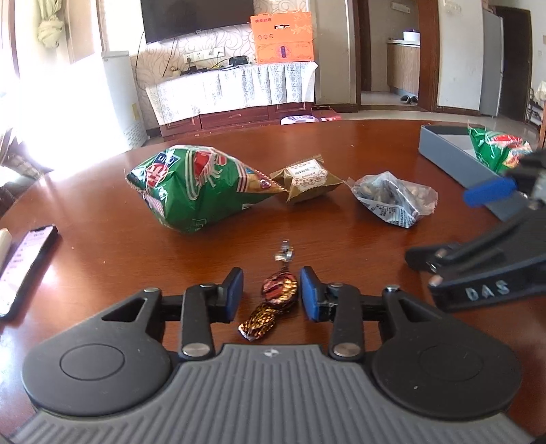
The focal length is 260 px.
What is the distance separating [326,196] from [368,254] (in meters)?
0.086

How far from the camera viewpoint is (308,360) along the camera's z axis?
5.5cm

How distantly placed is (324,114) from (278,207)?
188.9 cm

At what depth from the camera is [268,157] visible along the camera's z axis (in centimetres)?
33.5

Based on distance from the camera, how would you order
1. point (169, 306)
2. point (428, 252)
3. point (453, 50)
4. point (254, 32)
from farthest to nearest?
point (453, 50), point (254, 32), point (428, 252), point (169, 306)

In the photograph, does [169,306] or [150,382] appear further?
[169,306]

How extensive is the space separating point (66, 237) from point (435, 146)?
48.0 cm

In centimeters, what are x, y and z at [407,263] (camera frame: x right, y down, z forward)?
(9.8, 3.6, 16.5)

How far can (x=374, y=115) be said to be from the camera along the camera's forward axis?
2.026m

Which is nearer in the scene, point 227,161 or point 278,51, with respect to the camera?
point 227,161

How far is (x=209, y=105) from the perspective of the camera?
1.671 meters

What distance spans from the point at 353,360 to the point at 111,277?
0.205 m

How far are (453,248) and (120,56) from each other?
7.180 feet

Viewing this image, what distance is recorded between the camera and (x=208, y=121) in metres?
1.752

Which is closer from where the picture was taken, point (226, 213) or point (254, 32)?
point (226, 213)

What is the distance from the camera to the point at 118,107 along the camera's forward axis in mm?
1459

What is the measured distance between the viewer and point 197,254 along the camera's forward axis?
0.201m

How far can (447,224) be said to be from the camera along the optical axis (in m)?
0.198

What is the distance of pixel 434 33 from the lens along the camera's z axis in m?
1.661

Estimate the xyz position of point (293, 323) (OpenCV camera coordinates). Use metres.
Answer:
(0.013, 0.067, 0.146)

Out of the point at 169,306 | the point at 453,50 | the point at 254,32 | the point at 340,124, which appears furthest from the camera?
the point at 453,50

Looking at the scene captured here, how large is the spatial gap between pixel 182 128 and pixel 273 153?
1663 mm

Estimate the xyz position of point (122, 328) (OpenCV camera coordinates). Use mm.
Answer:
(-47, 36, 64)
